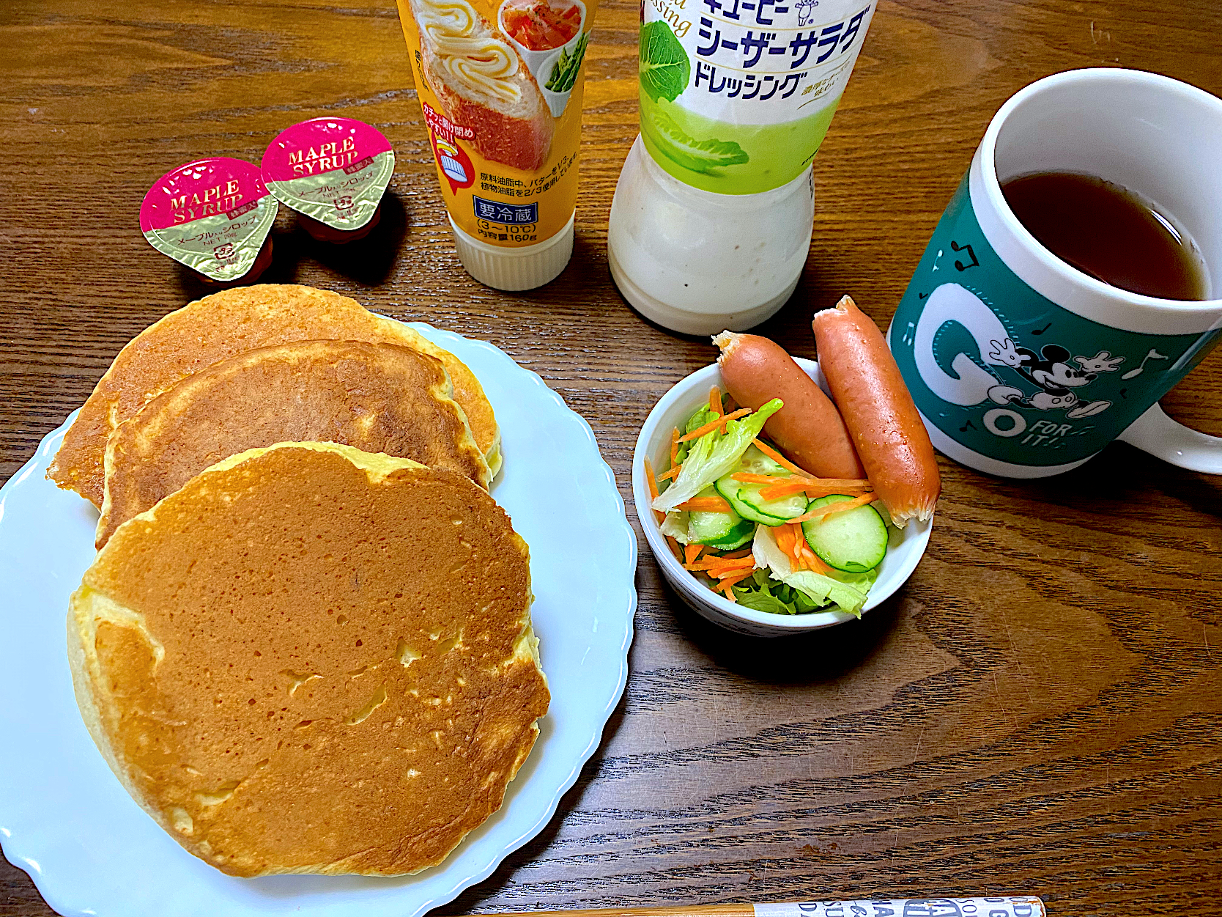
**How far into the scene is the small white bowl seen at <688, 582>, counting from the camera? Reply in plain English.**
Estimated at 356 millimetres.

**camera to the pink maple syrup lid seen at <210, 217> distance pls
Reply in plain English.**
Approximately 423 millimetres.

**Is distance camera to the spot at <173, 278> smaller than 700 millimetres? Return a boolean.**
True

**depth of the spot at <738, 195>
Reply in plain English.**
Looks like 379 millimetres.

**Quick one: depth of the pink sausage seen at <801, 407>? Reply in plain English.**
It's about 371 millimetres away.

